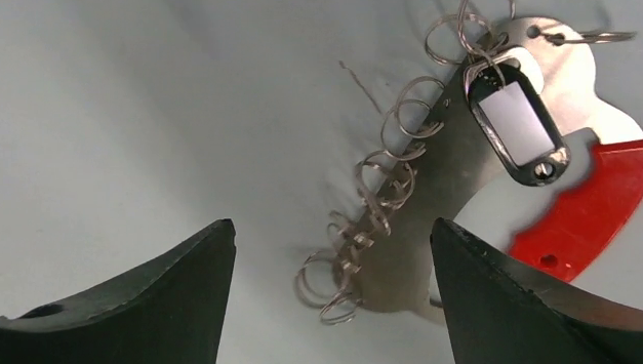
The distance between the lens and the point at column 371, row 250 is 20.7 centimetres.
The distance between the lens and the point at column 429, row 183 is 18.2 centimetres.
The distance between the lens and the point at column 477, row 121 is 16.3 centimetres.
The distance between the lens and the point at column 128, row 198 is 23.5 centimetres.
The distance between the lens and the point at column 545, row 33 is 14.4 centimetres.
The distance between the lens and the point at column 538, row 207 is 17.4 centimetres.
